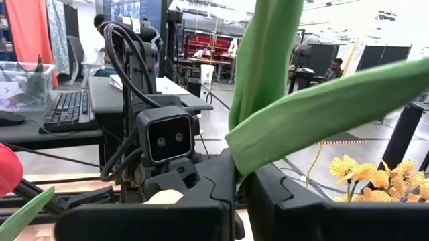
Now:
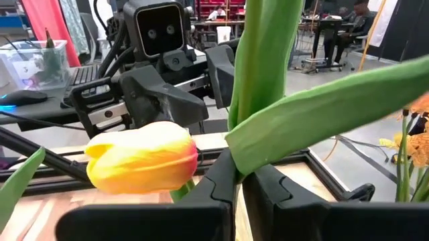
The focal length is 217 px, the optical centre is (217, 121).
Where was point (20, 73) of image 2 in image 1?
[0, 93]
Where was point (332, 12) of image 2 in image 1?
[305, 65]
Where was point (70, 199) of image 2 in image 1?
[35, 233]
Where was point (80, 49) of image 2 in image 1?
[60, 69]
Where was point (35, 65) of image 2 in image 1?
[18, 86]
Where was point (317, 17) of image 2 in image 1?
[292, 67]
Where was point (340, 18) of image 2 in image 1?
[312, 71]
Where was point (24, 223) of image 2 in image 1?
out of view
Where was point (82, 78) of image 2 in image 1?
[64, 103]
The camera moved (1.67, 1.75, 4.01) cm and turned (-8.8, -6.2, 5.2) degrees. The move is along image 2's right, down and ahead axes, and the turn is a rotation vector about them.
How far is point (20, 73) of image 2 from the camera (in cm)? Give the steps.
Match in image 1: (0, 93)
Lens distortion: small
Corrected for the turn = (0, 93) rotated by (8.8, 6.2, -5.2) degrees = (35, 80)
Parallax in x = 35 - 20 = 15 px
Pixels from centre = 35 - 217 = -182 px
Depth = (focal length × move right - pixels from centre × move ahead) / parallax = (217 × 1.67 - (-182) × 4.01) / 15 = (362.39 - (-729.82)) / 15 = 1092.21 / 15 = 72.8 cm
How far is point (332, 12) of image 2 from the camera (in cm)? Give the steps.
Match in image 1: (305, 65)
Lens distortion: small
Corrected for the turn = (305, 65) rotated by (8.8, 6.2, -5.2) degrees = (332, 14)
Parallax in y = 14 - 12 = 2 px, too small to triangulate
Estimated depth ≈ 430.8 cm
